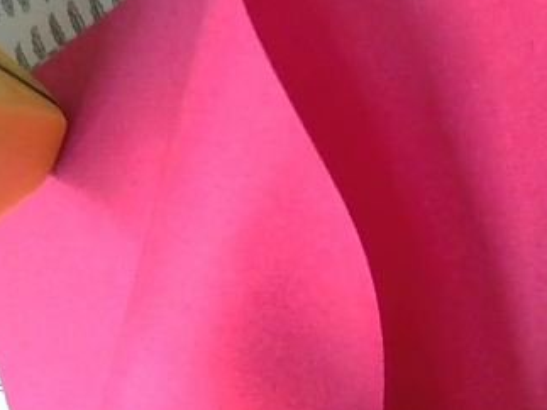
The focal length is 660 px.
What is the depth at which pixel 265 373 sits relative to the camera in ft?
0.324

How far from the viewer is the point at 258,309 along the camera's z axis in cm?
9.8

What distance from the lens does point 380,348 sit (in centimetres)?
9.0

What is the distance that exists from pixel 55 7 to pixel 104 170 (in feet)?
0.108

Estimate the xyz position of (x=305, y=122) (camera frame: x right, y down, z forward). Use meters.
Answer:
(0.005, -0.012, 0.094)

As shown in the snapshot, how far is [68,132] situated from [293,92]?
49mm

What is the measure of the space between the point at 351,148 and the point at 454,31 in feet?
0.068

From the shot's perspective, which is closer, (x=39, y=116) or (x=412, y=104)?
(x=412, y=104)

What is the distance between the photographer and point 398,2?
3.51 inches

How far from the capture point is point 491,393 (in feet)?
0.275

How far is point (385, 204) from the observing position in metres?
0.090

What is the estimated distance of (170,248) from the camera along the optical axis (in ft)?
0.351

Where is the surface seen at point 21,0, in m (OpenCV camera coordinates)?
(-0.048, -0.039, 0.132)

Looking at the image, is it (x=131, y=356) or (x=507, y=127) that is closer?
(x=507, y=127)

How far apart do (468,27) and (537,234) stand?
1.12 inches

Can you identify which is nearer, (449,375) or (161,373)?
(449,375)

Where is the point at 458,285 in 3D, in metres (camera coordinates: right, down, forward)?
(0.025, 0.011, 0.085)

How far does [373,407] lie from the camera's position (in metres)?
0.090

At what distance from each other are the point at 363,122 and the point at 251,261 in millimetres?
26

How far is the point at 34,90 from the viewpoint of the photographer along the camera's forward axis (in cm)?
11.9
